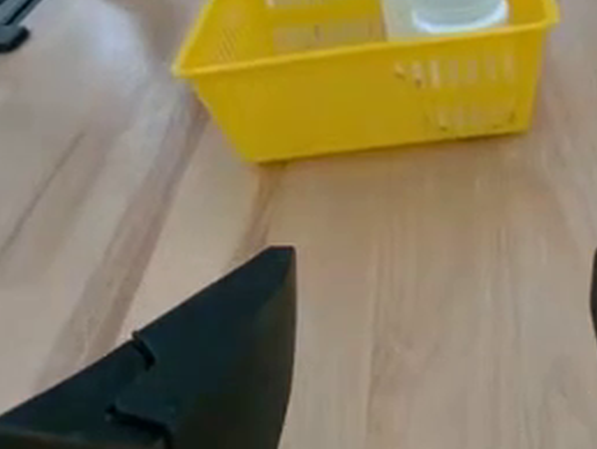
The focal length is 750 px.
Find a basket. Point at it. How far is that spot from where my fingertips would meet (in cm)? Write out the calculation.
Where the fingertips would meet: at (442, 275), depth ~ 10.9 cm
Basket: at (366, 75), depth ~ 29.9 cm
Ahead = object depth - fingertip depth = 29.9 - 10.9 = 19.0 cm
Right of the fingertips ~ -1.1 cm
Down from the fingertips ~ -4.7 cm
Total distance = sqrt(ahead**2 + right**2 + down**2) = sqrt(19.0**2 + (-1.1)**2 + (-4.7)**2) = 19.6 cm
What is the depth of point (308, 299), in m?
0.268
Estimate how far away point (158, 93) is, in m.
0.411
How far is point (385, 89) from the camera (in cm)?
30.3
